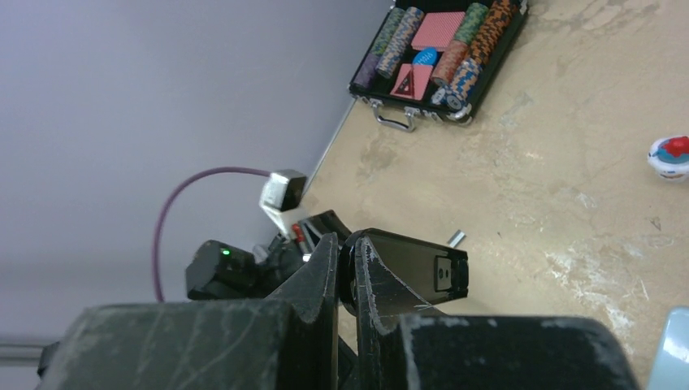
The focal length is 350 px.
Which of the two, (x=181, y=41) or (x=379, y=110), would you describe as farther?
(x=379, y=110)

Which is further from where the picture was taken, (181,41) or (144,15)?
(181,41)

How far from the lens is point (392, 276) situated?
3.76 inches

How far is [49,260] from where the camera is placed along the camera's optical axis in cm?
58.2

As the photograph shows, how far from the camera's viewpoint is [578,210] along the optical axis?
0.41m

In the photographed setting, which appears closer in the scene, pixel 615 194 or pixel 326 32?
pixel 615 194

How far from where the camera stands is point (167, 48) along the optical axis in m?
0.57

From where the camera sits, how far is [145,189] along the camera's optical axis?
63.0 centimetres

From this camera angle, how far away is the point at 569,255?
40.0 centimetres

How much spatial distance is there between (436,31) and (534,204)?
36.7cm

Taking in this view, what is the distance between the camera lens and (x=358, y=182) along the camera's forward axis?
67.4 centimetres

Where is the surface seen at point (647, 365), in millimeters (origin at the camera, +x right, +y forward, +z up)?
(279, 328, -155)

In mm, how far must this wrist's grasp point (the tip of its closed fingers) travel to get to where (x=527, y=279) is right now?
354

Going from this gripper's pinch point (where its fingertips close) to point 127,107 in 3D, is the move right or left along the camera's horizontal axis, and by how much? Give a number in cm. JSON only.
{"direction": "left", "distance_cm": 36.1}

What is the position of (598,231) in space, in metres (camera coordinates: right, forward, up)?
(0.275, 0.389, -0.036)

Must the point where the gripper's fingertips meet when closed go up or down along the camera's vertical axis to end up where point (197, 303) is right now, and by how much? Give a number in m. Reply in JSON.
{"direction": "up", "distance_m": 0.016}

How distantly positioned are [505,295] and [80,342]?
1.530 feet

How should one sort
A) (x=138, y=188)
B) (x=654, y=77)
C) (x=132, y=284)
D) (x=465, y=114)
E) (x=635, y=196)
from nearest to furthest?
(x=635, y=196) → (x=654, y=77) → (x=465, y=114) → (x=138, y=188) → (x=132, y=284)

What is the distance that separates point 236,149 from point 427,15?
447mm

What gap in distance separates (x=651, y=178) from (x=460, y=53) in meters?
0.32

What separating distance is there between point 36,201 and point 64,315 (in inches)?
8.82

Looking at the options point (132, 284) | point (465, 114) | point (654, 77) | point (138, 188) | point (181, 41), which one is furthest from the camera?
point (132, 284)

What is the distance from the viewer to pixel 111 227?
62.2 centimetres

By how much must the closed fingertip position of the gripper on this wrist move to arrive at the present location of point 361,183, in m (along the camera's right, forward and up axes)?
(0.022, 0.519, 0.058)

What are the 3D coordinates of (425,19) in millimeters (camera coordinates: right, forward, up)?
(140, 660, 340)

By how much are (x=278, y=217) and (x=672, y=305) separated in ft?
1.30

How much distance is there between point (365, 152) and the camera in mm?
688
